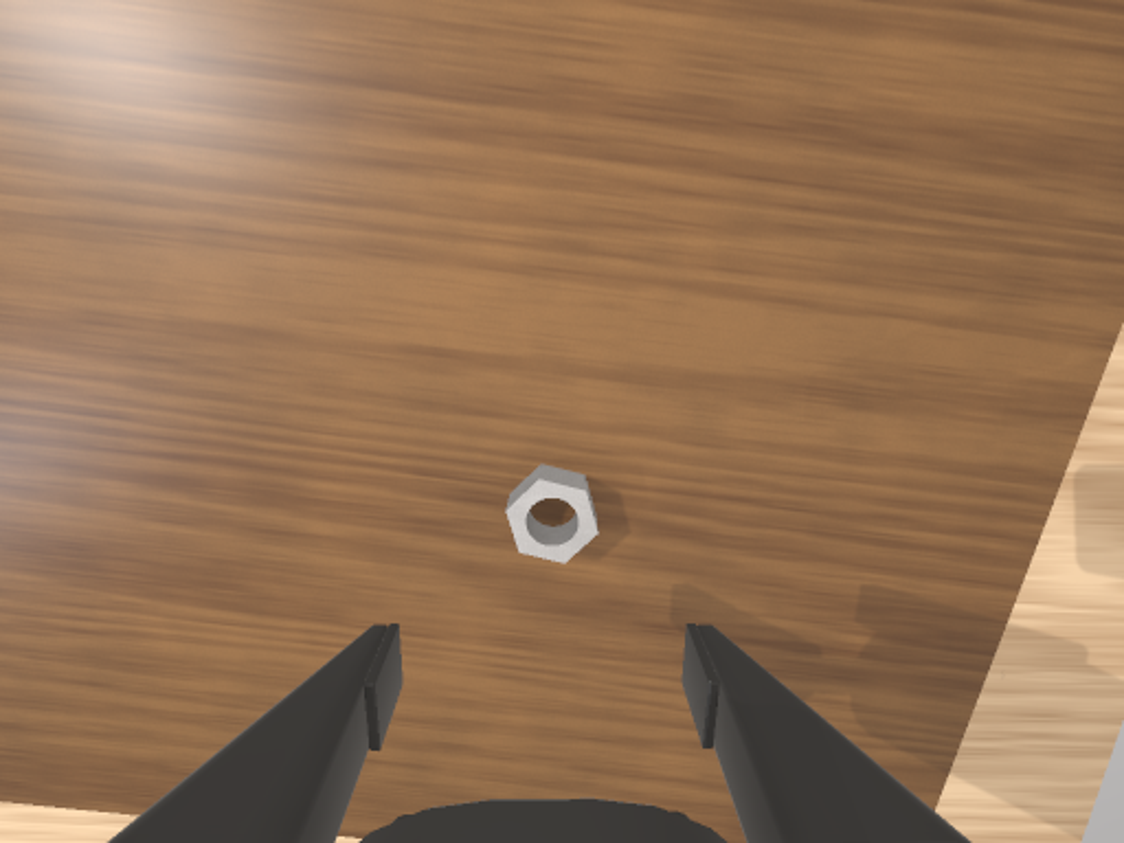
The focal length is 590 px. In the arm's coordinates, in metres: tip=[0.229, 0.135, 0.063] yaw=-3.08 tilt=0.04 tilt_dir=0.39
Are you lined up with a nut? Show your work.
Nut: at (543, 534)
Going straight down, the gripper lands at: (553, 490)
Gap right in the image ≈ -0.004 m
Gap up in the image ≈ -0.016 m
Image right, in the arm's axes = (cos(yaw), sin(yaw)) = (cos(-3.08), sin(-3.08)) = (-0.998, -0.062)
Image up, in the arm's axes = (-sin(yaw), cos(yaw)) = (0.062, -0.998)
Move = gap right * image right + gap up * image up = -0.004 * (-0.998, -0.062) + (-0.016) * (0.062, -0.998) = (0.003, 0.016) m
New position = tip + move = (0.229, 0.135) + (0.003, 0.016) = (0.232, 0.151) m
Distance to move = sqrt(0.003^2 + 0.016^2) = 0.016 m
Lined up (within 0.02 m)? 0.016 < 0.02, so yes
